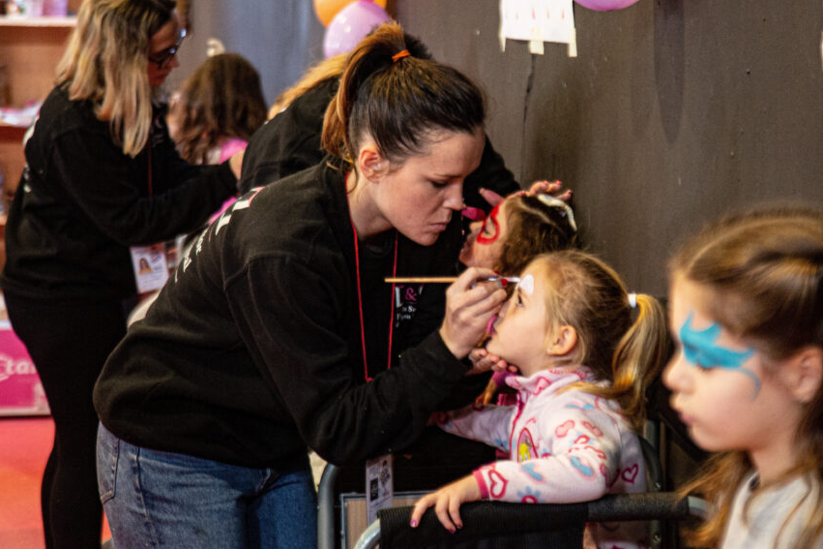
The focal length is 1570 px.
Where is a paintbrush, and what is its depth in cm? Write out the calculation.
Position in the image: (450, 280)
Edge pixels: (384, 281), (518, 279)
Apparent size = √((518 - 384)² + (281 - 279)²) = 134 px
Real size ≈ 22.1 cm
Depth = focal length × real size / apparent size = 1570 × 22.1 / 134 = 258.9 cm
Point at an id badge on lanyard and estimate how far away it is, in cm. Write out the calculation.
Position in the image: (153, 253)
Edge pixels: (147, 292), (151, 132)
Apparent size = √((151 - 147)² + (292 - 132)²) = 160 px
Real size ≈ 34.8 cm
Depth = focal length × real size / apparent size = 1570 × 34.8 / 160 = 341.5 cm
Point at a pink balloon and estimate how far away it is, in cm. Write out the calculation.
Position in the image: (352, 26)
Edge pixels: (323, 49), (378, 6)
Apparent size = √((378 - 323)² + (49 - 6)²) = 70 px
Real size ≈ 18.3 cm
Depth = focal length × real size / apparent size = 1570 × 18.3 / 70 = 410.4 cm
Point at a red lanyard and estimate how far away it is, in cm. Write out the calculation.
Position in the image: (362, 308)
Edge pixels: (352, 222), (371, 379)
Apparent size = √((371 - 352)² + (379 - 222)²) = 158 px
Real size ≈ 25.1 cm
Depth = focal length × real size / apparent size = 1570 × 25.1 / 158 = 249.4 cm
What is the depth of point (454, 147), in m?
2.467
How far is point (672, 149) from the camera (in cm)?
278.7
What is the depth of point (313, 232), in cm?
244.1
